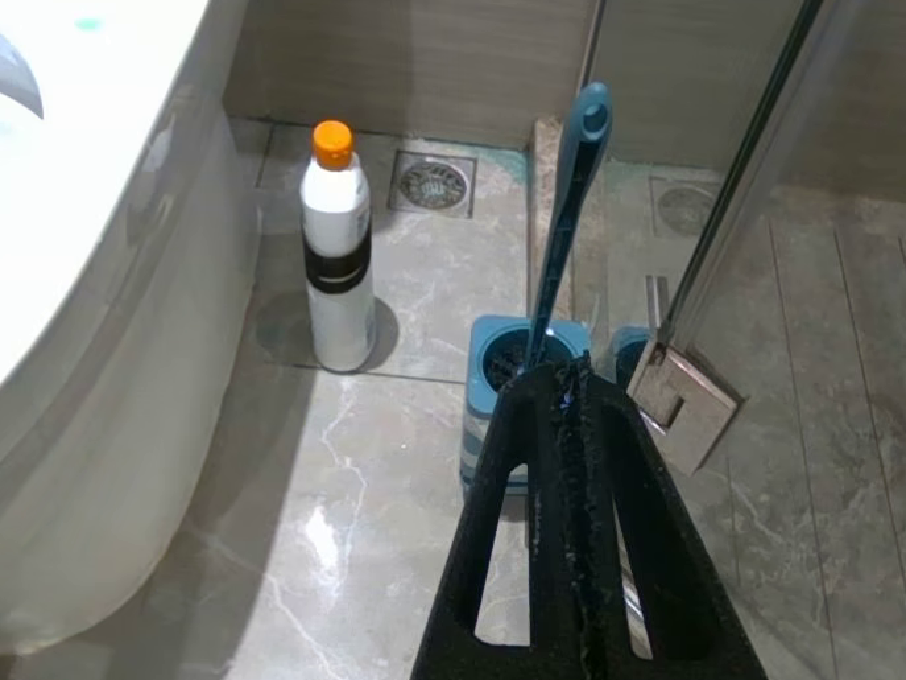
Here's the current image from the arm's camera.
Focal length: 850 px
open gripper how much for the bottle?
[A] 12.4 centimetres [B] 2.9 centimetres [C] 6.0 centimetres [D] 25.6 centimetres
Answer:
C
